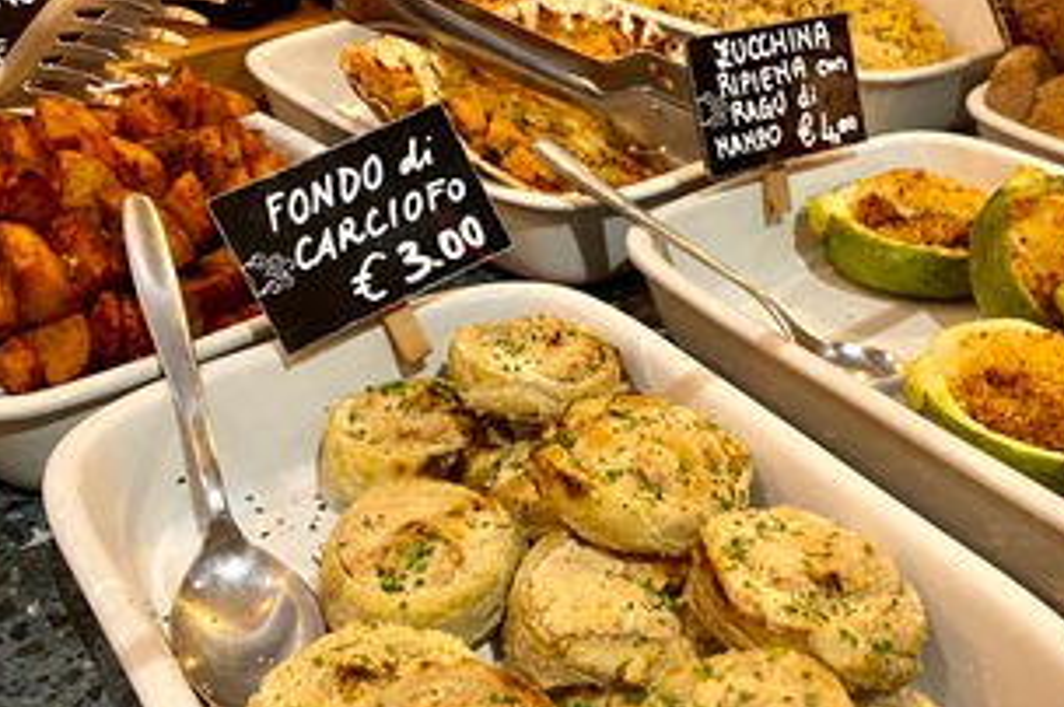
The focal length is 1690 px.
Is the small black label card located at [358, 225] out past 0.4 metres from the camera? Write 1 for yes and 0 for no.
1

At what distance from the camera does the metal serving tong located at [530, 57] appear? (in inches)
32.0 inches

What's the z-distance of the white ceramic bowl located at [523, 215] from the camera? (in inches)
29.6 inches

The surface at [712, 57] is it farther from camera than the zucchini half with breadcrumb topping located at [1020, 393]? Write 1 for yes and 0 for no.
1

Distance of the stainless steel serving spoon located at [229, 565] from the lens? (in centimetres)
59.3 centimetres

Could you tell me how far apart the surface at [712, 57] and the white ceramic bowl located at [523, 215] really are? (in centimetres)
11.1 centimetres

